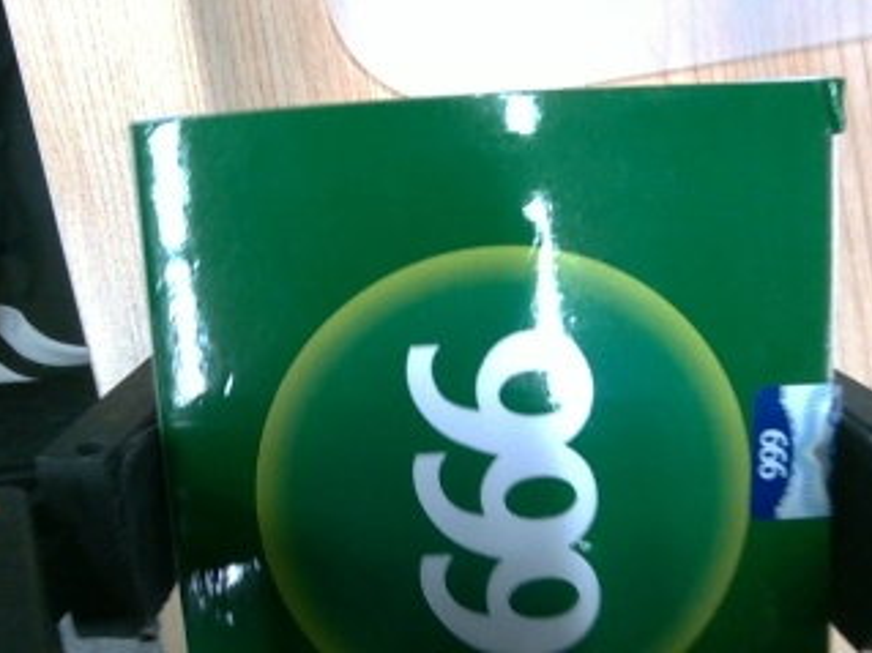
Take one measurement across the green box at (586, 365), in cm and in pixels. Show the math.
Real size ≈ 7.6 cm
Edges: (158, 368), (830, 364)
Size in pixels = √((830 − 158)² + (368 − 364)²) = 672 px
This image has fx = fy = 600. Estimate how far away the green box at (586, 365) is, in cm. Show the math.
Depth = focal length × real size ÷ size in pixels = 600 × 7.6 ÷ 672 = 6.8 cm
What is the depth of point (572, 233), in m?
0.064
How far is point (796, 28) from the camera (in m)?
0.134
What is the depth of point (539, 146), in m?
0.062
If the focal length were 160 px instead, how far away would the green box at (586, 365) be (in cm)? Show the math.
Depth = focal length × real size ÷ size in pixels = 160 × 7.6 ÷ 672 = 1.8 cm
